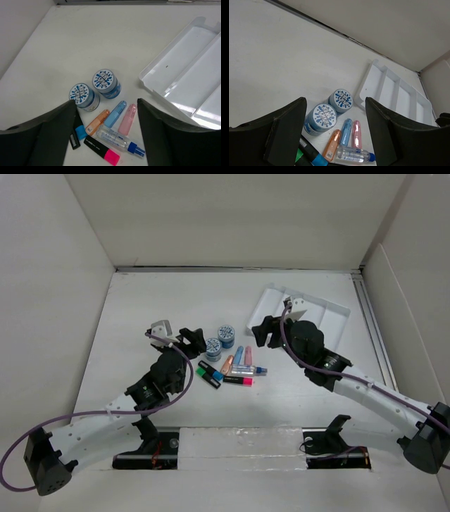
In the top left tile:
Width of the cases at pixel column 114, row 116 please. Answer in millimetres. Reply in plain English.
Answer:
The span of the cases at pixel column 114, row 116 from edge to edge is 24 mm.
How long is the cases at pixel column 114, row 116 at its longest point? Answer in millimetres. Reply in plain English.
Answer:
Tip to tip, the cases at pixel column 114, row 116 measure about 83 mm.
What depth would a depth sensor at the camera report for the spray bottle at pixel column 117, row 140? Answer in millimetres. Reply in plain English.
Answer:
The image puts the spray bottle at pixel column 117, row 140 at a depth of 342 mm.
